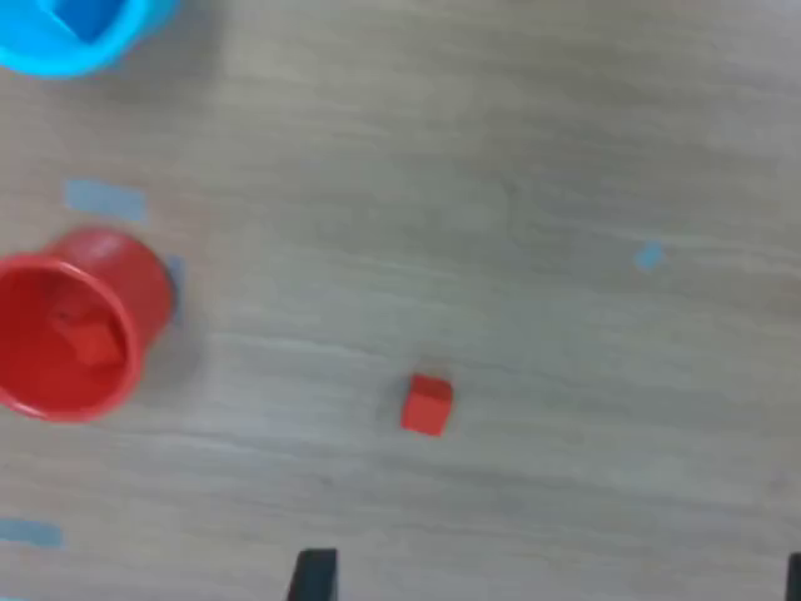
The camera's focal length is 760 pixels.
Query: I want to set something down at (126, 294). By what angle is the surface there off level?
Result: roughly 82°
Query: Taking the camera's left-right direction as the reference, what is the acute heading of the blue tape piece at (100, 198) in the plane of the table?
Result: roughly 9°
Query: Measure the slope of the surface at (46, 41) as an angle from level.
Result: roughly 86°
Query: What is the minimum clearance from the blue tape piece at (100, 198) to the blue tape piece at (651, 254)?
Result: roughly 28 cm
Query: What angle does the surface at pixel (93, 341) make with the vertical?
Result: roughly 86°
